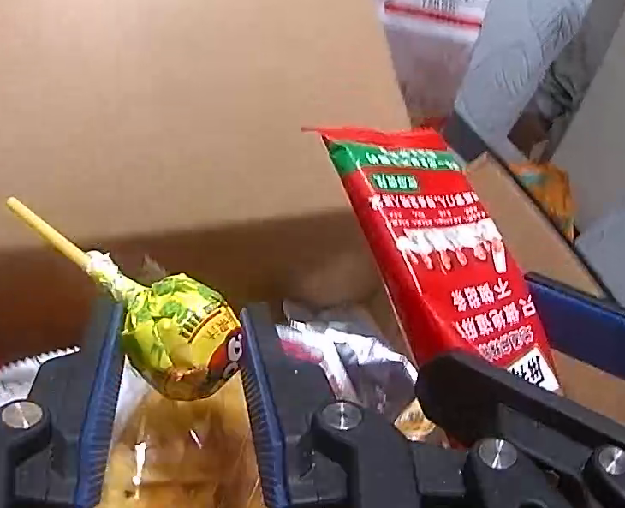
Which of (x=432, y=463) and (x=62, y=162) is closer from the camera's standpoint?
(x=432, y=463)

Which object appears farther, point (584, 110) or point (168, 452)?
point (584, 110)

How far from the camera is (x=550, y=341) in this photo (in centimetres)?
14.6

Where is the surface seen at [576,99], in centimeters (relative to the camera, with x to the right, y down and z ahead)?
(103.8, -52.3, 176.8)

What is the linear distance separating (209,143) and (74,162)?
0.183 ft

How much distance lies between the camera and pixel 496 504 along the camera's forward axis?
6.9 cm

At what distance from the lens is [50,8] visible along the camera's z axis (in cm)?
17.9

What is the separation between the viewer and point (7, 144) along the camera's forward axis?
16.8 cm

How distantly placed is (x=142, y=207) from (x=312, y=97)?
0.095m

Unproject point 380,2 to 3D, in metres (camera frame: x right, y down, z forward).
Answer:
(0.053, -0.166, 0.327)

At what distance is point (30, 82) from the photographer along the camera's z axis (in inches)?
6.84

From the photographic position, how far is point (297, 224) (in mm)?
227

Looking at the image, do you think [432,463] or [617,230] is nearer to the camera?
[432,463]

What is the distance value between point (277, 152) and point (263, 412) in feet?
0.499

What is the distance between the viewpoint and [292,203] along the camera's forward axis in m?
0.225

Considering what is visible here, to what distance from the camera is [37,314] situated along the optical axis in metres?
0.193

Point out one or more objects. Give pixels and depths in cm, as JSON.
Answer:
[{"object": "open cardboard box", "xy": [127, 44], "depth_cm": 19.5}, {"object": "green-wrapped lollipop", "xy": [182, 344], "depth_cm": 10.4}]

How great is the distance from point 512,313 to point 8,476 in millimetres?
124
